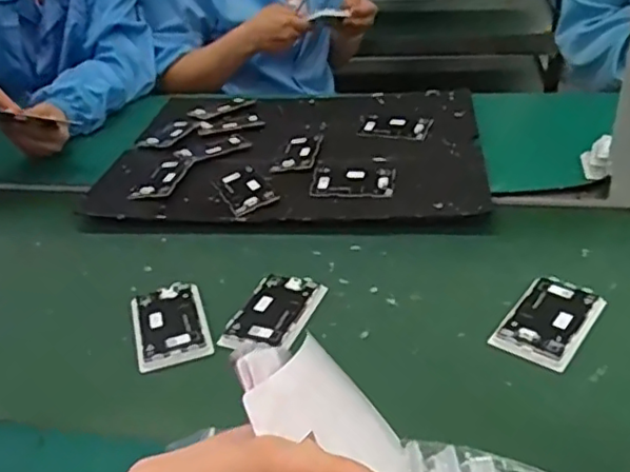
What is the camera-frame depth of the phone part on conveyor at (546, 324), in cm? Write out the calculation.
Edge pixels: (570, 282), (522, 358)
True size across the line of sight ≈ 7.9 cm
Apparent size = sqrt((570 - 522)^2 + (358 - 282)^2) = 90 px
Focal length ≈ 650 px
Depth = focal length * true size / apparent size = 650 * 7.9 / 90 = 57.1 cm
